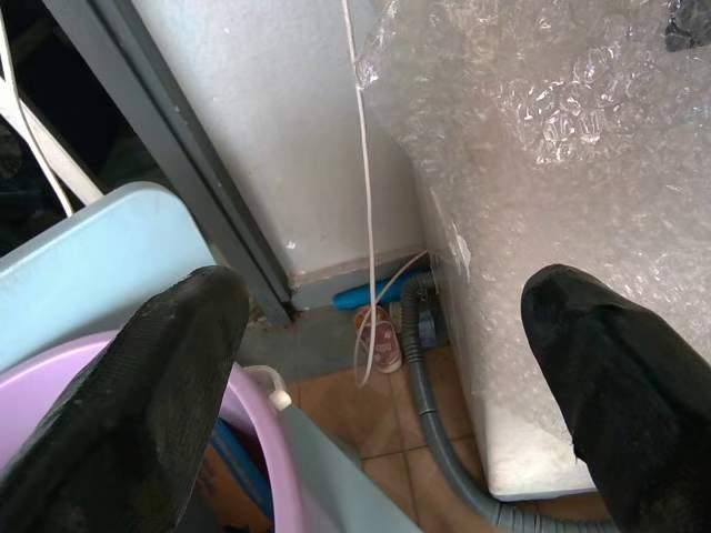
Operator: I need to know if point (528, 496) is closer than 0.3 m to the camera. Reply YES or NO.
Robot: NO
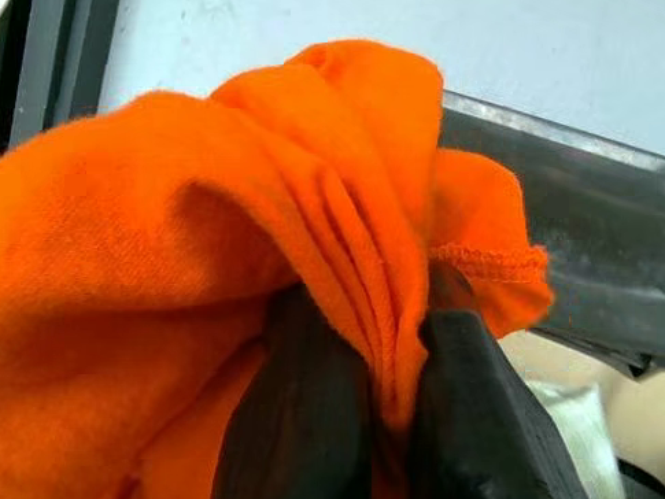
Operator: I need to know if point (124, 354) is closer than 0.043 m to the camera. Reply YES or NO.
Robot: NO
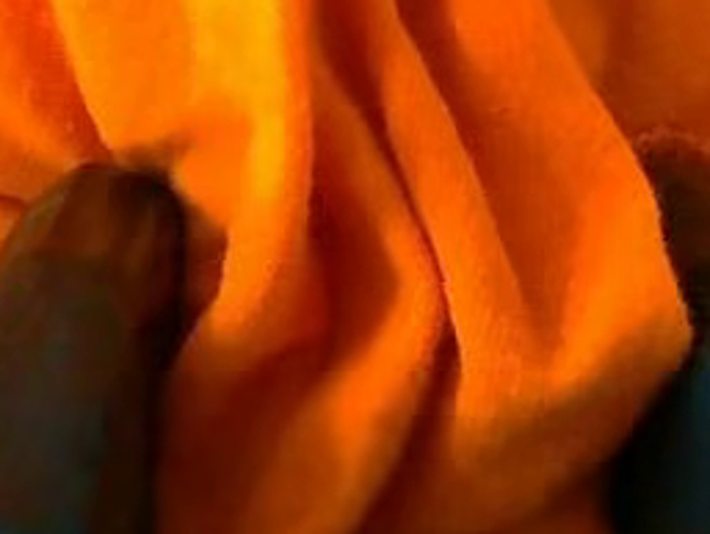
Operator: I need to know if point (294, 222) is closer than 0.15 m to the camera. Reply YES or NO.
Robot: YES
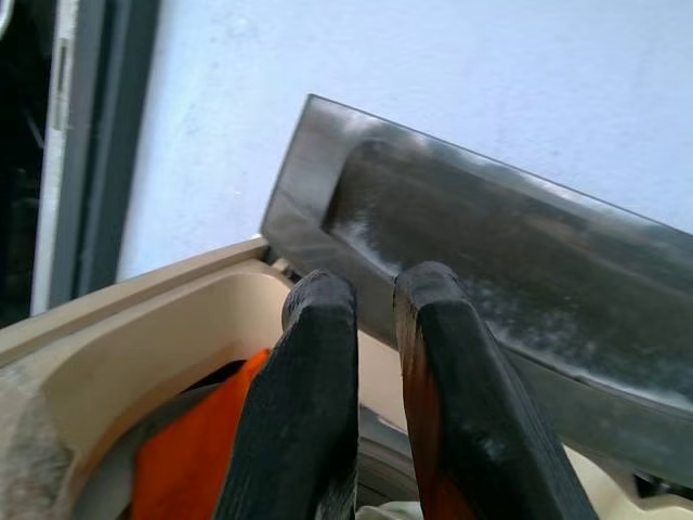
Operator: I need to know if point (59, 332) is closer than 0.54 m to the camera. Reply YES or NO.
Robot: YES
